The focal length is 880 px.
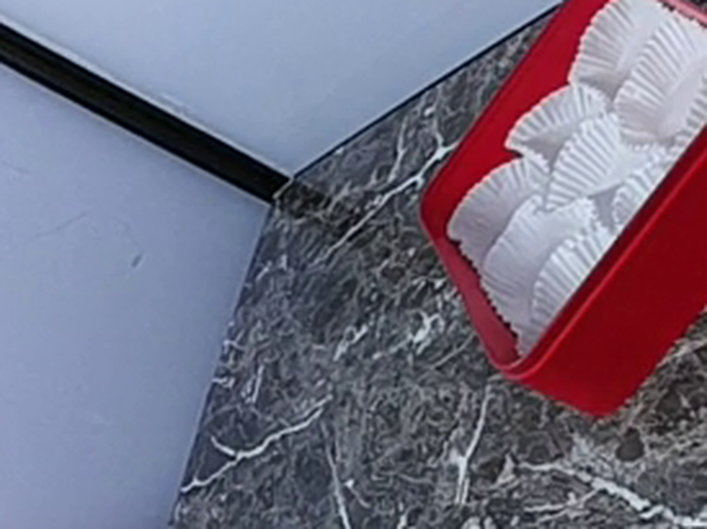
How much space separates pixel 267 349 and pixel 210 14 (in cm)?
31.5

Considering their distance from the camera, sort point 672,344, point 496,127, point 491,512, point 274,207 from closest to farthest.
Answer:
1. point 672,344
2. point 491,512
3. point 496,127
4. point 274,207

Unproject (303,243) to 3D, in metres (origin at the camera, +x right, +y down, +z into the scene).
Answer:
(-0.048, -0.020, 0.851)

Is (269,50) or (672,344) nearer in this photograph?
(672,344)

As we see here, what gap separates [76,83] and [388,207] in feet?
1.423

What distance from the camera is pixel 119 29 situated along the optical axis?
86.2 centimetres

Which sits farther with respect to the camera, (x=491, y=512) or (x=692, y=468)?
(x=491, y=512)

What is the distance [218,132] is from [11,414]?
0.385 metres

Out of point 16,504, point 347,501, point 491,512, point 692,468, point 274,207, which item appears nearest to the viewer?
point 692,468

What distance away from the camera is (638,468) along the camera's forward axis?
1.189 feet

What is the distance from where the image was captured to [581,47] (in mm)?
488

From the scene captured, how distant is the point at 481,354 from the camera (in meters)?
0.507

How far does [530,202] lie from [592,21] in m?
0.112

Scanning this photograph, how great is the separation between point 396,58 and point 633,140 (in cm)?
38.8

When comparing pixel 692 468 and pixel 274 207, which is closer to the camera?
pixel 692 468

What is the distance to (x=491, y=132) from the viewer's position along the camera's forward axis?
51.2 centimetres

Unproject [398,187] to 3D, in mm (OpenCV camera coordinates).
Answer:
(36, -62, 712)

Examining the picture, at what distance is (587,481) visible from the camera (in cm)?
38.7

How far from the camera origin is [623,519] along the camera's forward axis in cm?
35.8

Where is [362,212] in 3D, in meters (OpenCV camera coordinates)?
(0.008, -0.044, 0.756)

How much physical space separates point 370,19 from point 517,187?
298 millimetres

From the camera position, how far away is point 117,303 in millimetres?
928

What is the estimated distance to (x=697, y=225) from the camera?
1.132 ft
